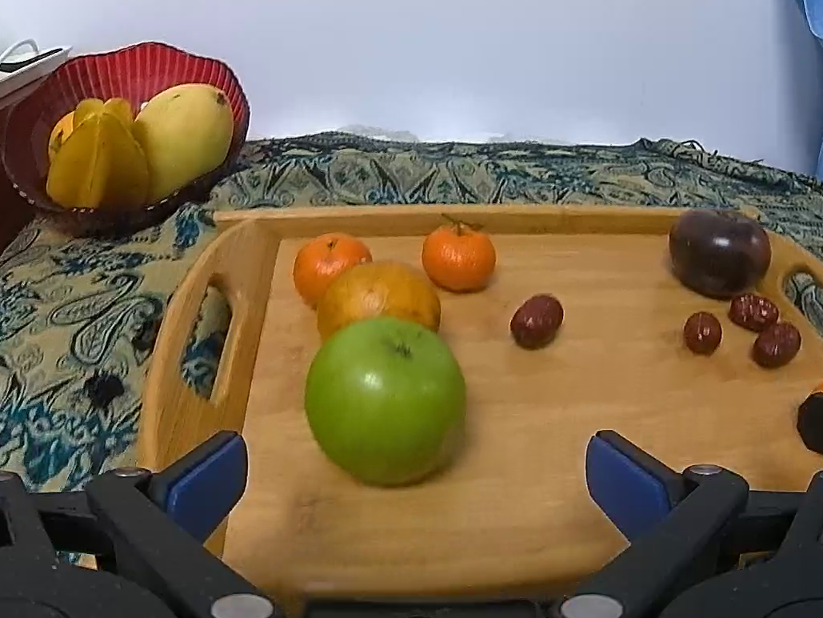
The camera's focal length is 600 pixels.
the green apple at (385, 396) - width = 0.06 meters
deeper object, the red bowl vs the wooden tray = the red bowl
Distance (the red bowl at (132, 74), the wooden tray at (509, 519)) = 0.54 meters
